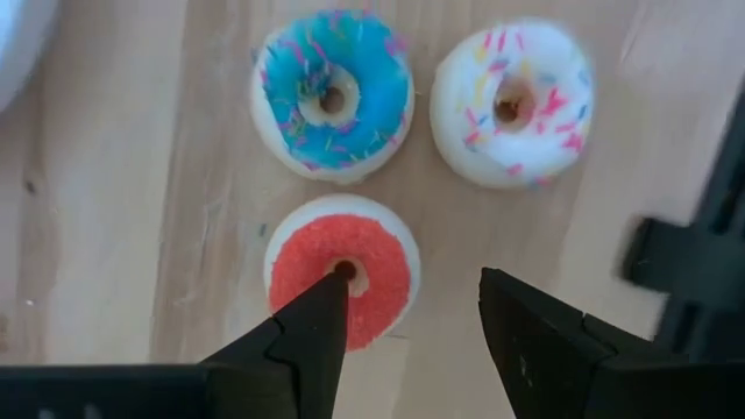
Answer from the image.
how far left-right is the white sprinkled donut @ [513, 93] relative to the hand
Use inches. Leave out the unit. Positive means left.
-1.3
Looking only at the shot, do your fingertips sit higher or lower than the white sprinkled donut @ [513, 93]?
lower
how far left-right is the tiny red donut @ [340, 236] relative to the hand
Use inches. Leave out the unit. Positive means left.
0.8
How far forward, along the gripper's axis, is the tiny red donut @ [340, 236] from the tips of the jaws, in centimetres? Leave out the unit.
0.7
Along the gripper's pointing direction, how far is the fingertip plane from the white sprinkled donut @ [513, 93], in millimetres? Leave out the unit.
24
